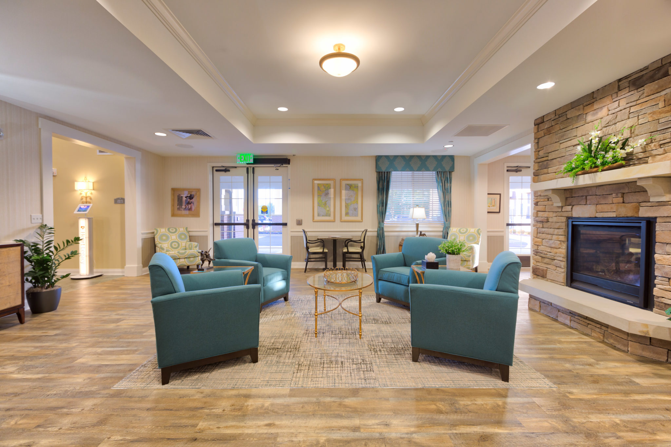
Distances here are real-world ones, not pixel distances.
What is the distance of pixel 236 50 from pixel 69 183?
5222 millimetres

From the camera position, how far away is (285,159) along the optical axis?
644 cm

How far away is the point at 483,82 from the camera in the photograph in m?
3.14

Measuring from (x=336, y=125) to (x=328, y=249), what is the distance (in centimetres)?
280

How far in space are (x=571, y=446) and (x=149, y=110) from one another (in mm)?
4994

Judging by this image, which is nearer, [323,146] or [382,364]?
[382,364]

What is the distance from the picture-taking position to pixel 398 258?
4.16 meters

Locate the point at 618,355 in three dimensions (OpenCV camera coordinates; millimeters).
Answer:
(2479, 1161, 2529)

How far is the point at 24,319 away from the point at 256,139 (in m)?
3.95

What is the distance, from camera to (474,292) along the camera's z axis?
7.07ft

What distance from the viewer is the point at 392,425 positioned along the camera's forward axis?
5.51 ft

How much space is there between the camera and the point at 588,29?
6.77 ft

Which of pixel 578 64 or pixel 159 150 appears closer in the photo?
pixel 578 64

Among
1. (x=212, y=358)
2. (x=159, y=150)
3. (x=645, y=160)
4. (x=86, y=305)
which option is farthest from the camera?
(x=159, y=150)

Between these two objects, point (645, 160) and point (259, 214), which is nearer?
point (645, 160)

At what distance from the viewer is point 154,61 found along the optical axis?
2496 millimetres

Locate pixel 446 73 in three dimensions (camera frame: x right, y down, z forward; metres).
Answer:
(1.33, -1.80, 3.45)

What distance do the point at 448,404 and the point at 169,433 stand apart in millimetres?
1679

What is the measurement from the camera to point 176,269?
2404 mm

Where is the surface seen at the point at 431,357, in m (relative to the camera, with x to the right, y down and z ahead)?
(0.83, 1.16, 2.49)

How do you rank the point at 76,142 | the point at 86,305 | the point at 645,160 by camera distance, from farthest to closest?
1. the point at 76,142
2. the point at 86,305
3. the point at 645,160

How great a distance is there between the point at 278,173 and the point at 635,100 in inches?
226

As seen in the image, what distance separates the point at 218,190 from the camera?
6.76 metres
